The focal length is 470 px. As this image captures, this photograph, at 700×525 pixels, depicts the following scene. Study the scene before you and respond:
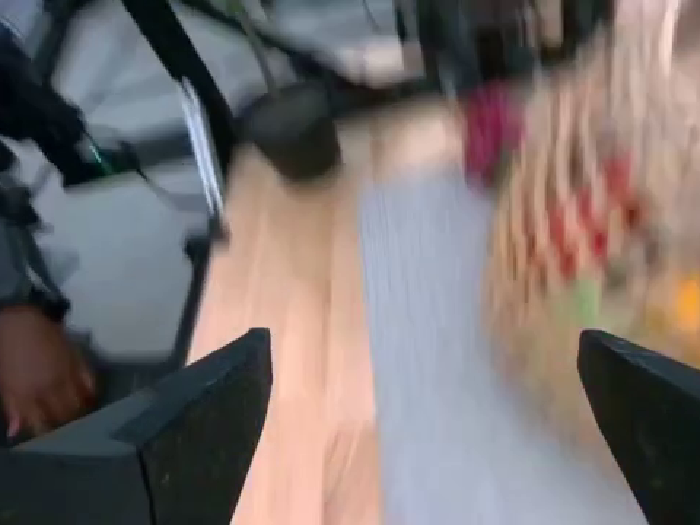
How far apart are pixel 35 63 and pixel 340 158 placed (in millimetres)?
413

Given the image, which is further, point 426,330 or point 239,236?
point 239,236

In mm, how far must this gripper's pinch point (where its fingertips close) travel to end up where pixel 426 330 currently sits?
317

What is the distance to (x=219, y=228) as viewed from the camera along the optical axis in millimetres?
584

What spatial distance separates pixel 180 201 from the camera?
64.3 cm

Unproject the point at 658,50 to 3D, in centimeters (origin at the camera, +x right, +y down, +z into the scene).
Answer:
(14.8, -10.2, 21.4)

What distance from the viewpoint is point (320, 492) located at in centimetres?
36.4

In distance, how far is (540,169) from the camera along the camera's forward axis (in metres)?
0.27

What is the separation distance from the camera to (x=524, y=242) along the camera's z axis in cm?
29.2

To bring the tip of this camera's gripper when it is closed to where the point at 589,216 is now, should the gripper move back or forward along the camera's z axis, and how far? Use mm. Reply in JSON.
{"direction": "forward", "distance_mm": 144}

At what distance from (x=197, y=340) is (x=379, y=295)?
191mm

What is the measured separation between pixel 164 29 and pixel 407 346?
0.43 meters

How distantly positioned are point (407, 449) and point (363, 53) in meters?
0.61

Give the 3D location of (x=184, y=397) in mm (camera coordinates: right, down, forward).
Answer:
(-25, 20, 73)

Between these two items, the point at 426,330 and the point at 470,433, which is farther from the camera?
the point at 426,330

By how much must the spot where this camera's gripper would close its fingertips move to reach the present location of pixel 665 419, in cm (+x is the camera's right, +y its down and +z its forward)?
(3.4, 0.8, -3.2)

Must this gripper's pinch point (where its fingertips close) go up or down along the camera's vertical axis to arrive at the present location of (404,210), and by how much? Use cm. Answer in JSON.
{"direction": "up", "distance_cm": 7.5}

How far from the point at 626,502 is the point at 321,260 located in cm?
33.9

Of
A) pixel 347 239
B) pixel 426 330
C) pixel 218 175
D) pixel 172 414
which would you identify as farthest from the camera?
pixel 218 175

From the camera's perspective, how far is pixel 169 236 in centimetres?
60.5

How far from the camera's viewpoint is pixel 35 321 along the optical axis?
49.0 centimetres

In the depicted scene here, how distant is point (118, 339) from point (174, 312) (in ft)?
0.21

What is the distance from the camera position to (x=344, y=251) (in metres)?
0.50

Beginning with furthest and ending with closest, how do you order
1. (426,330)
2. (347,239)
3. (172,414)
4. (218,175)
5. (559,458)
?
(218,175) → (347,239) → (426,330) → (559,458) → (172,414)

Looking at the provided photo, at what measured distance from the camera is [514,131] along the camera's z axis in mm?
480

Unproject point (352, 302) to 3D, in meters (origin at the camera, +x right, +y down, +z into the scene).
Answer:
(0.003, 0.039, 0.460)

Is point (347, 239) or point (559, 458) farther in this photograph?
point (347, 239)
